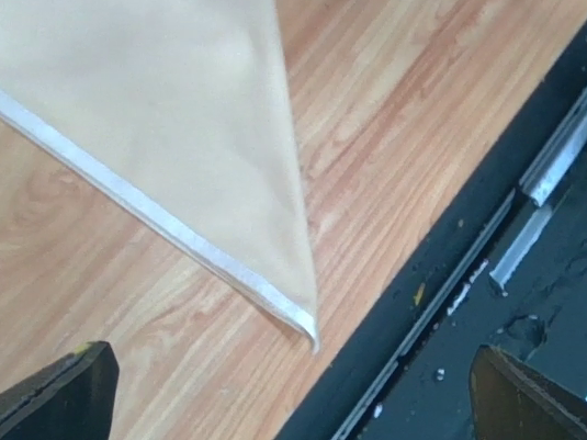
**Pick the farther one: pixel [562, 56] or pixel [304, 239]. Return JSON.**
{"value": "pixel [562, 56]"}

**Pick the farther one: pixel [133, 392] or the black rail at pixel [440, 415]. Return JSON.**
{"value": "black rail at pixel [440, 415]"}

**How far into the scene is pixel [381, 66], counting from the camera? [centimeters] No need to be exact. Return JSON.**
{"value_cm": 40}

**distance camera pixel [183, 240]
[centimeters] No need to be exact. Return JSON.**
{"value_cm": 35}

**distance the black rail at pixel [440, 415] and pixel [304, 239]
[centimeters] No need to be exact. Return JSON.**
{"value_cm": 13}

